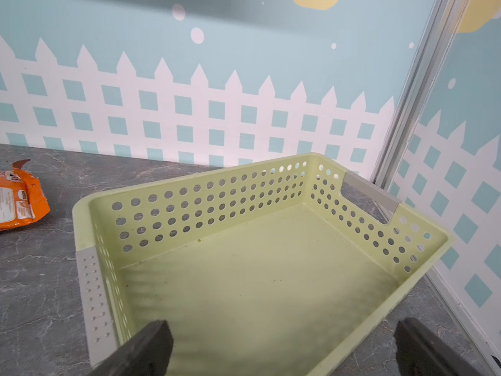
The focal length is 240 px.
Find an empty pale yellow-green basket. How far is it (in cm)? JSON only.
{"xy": [241, 277], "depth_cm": 26.3}
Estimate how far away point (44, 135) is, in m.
0.451
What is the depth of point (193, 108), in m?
0.451
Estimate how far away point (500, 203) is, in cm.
30.3
